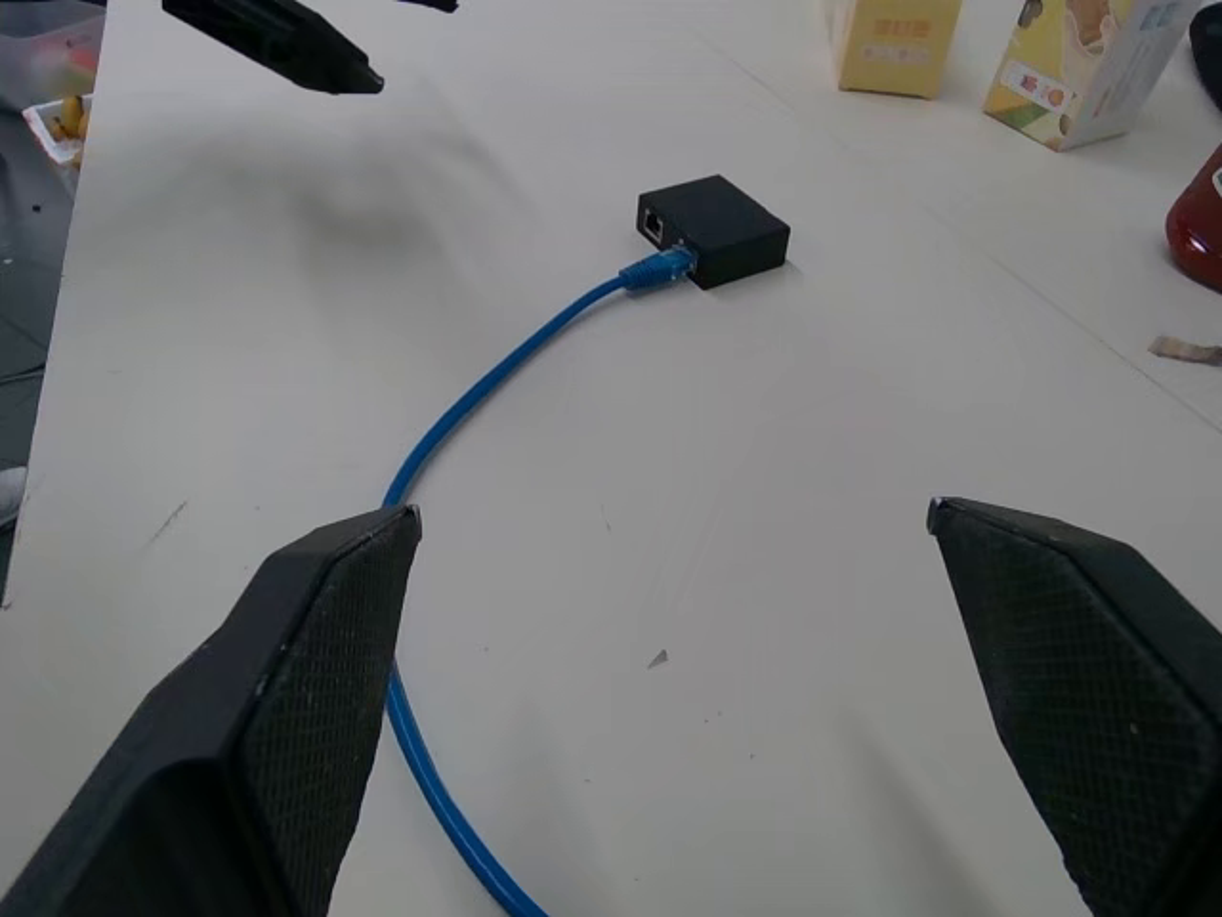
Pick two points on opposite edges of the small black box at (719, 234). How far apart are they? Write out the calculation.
True size: about 5.7 cm
Opposite edges: (669, 188), (761, 272)
Size in pixels = sqrt((761 - 669)^2 + (272 - 188)^2) = 125 px
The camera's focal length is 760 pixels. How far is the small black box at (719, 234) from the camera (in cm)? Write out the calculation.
Depth = focal length * true size / size in pixels = 760 * 5.7 / 125 = 34.7 cm
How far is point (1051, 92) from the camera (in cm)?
42.0
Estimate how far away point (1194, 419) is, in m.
0.279
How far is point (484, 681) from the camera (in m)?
0.196
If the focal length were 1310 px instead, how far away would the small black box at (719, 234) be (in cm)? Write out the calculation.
Depth = focal length * true size / size in pixels = 1310 * 5.7 / 125 = 59.7 cm
